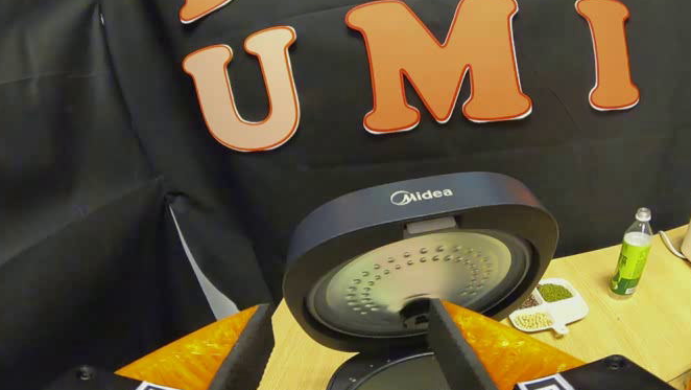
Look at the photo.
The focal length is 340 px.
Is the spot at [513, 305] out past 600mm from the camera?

No.

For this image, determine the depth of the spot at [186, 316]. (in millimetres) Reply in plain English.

Depth: 937mm.

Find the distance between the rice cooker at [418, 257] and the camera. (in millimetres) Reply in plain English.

About 261mm.

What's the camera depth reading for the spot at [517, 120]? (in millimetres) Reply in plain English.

The camera is 612mm from the spot at [517, 120].

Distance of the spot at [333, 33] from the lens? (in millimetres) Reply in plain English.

I'd estimate 632mm.

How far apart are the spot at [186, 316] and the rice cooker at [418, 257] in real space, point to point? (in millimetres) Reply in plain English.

It's about 971mm.

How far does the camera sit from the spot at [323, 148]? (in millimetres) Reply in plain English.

Roughly 761mm.

